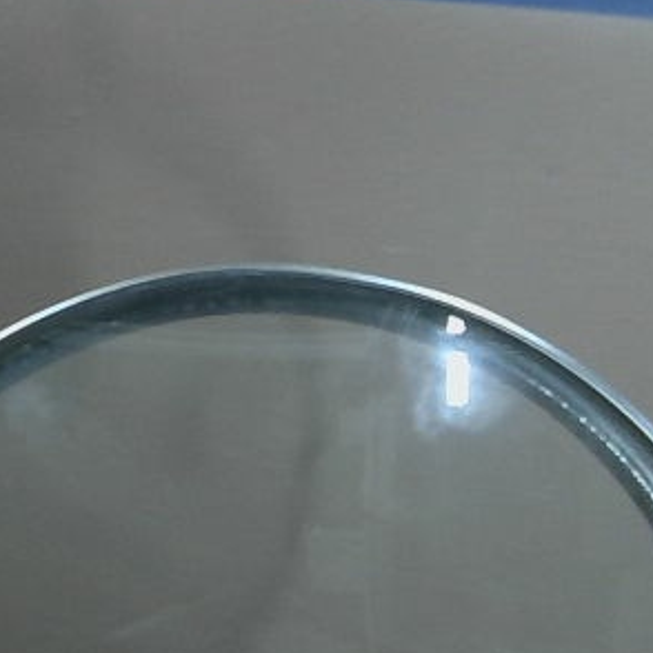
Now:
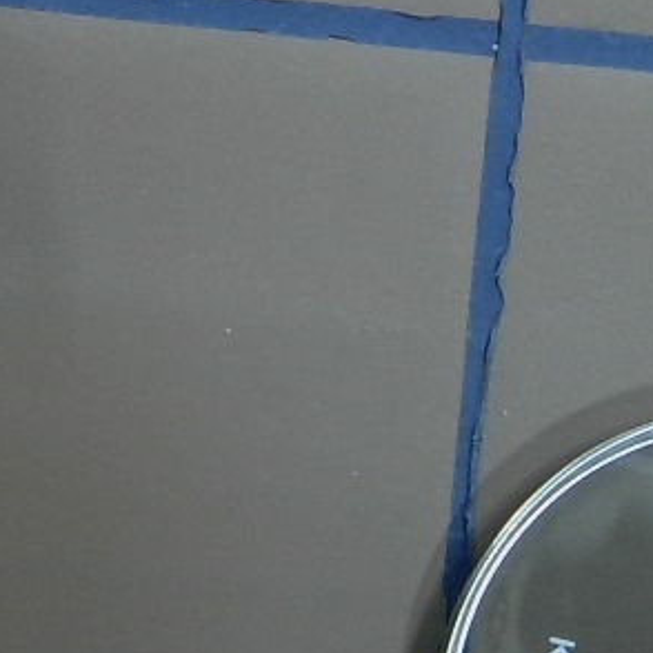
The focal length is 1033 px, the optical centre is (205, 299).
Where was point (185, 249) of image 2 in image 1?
out of view
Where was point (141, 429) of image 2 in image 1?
out of view
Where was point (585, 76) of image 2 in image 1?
out of view
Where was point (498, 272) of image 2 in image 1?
out of view
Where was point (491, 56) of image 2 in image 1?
out of view
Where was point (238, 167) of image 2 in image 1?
out of view
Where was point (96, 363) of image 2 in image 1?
out of view
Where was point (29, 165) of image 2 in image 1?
out of view
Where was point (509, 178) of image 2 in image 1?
out of view
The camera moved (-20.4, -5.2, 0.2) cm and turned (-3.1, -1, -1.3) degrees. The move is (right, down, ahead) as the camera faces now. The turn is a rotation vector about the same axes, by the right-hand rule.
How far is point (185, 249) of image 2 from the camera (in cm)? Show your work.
Match in image 1: out of view, so can't triangulate
Depth by eye ≈ 28.6 cm
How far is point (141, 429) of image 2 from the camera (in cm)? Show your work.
Match in image 1: out of view, so can't triangulate
Depth by eye ≈ 28.7 cm
